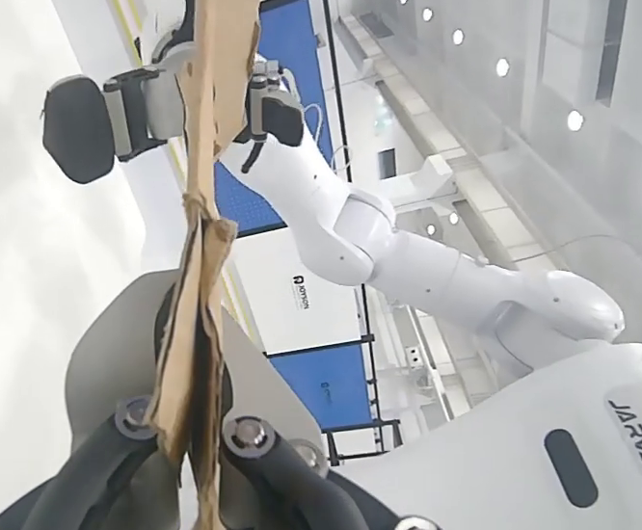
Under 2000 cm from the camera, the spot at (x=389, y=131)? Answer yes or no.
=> Yes
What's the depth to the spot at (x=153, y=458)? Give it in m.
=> The depth is 0.077 m.
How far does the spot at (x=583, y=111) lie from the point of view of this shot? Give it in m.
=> Roughly 5.183 m.
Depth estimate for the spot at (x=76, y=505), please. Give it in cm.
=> 6.3 cm or so.
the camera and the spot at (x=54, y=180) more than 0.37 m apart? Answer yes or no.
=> Yes
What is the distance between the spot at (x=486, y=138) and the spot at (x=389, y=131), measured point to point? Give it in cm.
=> 116.1 cm
